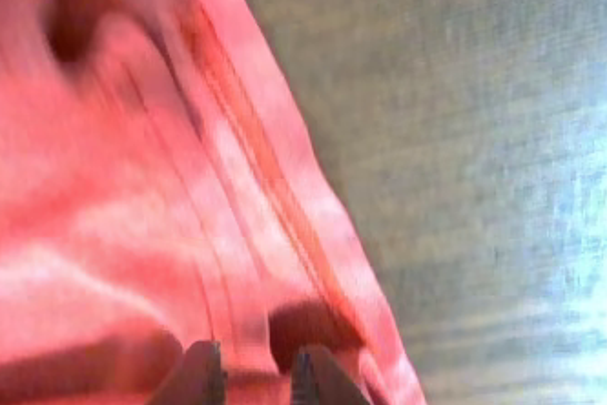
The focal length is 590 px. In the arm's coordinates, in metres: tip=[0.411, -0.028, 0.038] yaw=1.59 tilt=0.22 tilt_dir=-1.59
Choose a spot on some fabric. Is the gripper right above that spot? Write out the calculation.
Fabric: pixel (8, 201)
Spot straight below the gripper: (298, 232)
Gap right in the image ≈ -0.071 m
Gap up in the image ≈ 0.001 m
Image right, in the arm's axes = (cos(yaw), sin(yaw)) = (cos(1.59), sin(1.59)) = (-0.019, 1.000)
Image up, in the arm's axes = (-sin(yaw), cos(yaw)) = (-1.000, -0.019)
Move = gap right × image right + gap up × image up = -0.071 × (-0.019, 1.000) + 0.001 × (-1.000, -0.019) = (0.000, -0.071) m
Target = tip + move = (0.411, -0.028) + (0.000, -0.071) = (0.411, -0.099) m
Distance to move = √(0.000² + (-0.071)²) = 0.071 m
Lined up (within 0.02 m)? 0.071 ≥ 0.02, so no
